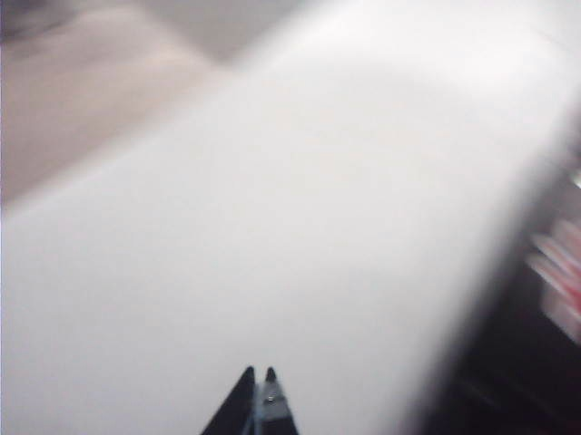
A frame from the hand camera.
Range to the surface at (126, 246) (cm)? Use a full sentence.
The distance between the lens and the surface at (126, 246) is 16.2 cm.
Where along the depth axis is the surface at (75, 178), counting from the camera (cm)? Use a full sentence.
Along the camera's viewing axis, the surface at (75, 178) is 17.3 cm out.
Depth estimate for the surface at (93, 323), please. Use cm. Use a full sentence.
Along the camera's viewing axis, the surface at (93, 323) is 14.7 cm out.
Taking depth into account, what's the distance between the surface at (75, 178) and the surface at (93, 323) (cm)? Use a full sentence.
The segment joining the surface at (75, 178) and the surface at (93, 323) has a length of 6.3 cm.
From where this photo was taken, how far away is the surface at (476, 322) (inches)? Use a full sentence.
The depth of the surface at (476, 322) is 6.5 in.
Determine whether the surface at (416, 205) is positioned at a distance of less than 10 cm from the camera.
no
